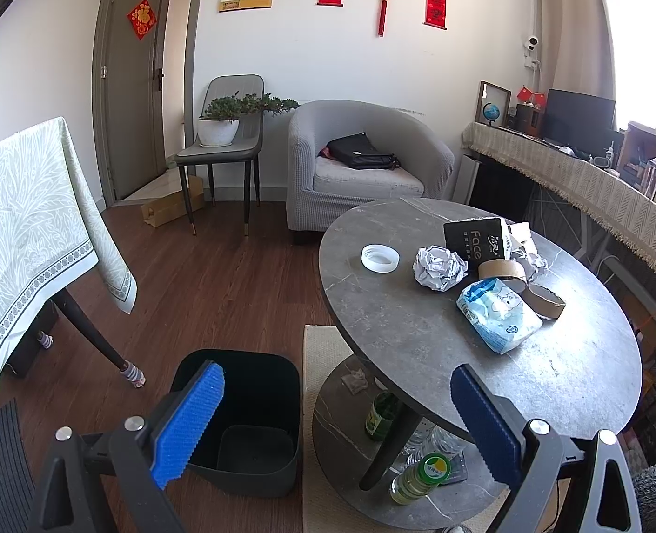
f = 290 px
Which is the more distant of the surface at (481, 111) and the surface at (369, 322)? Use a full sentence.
Between the surface at (481, 111) and the surface at (369, 322), the greater distance from the camera belongs to the surface at (481, 111).
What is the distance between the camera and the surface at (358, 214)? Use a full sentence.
The camera is separated from the surface at (358, 214) by 41.6 centimeters.
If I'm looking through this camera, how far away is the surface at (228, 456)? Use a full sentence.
In camera coordinates, the surface at (228, 456) has a depth of 52.8 centimeters.
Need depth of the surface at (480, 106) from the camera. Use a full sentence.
The camera is separated from the surface at (480, 106) by 143.2 centimeters.
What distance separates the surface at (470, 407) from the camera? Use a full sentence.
The z-distance from the camera to the surface at (470, 407) is 8.4 centimeters.
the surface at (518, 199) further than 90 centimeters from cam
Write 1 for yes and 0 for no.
1
